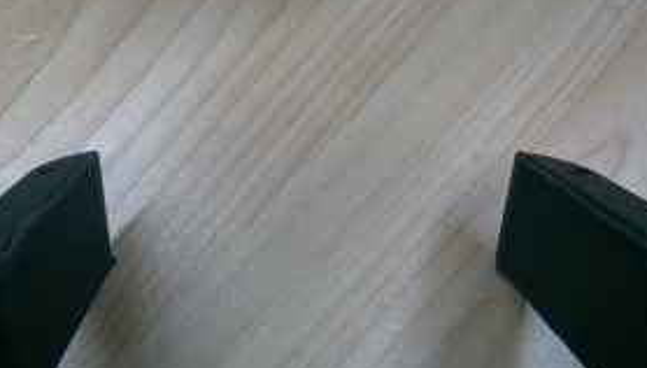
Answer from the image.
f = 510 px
| the point at (140, 334) z distance from camera | 94 millimetres |
| real distance the point at (331, 250) to the point at (161, 5) | 78 millimetres |
| the point at (140, 334) to the point at (638, 5) straight line | 149 millimetres |
| the point at (452, 317) vs the point at (161, 5) farther | the point at (161, 5) |
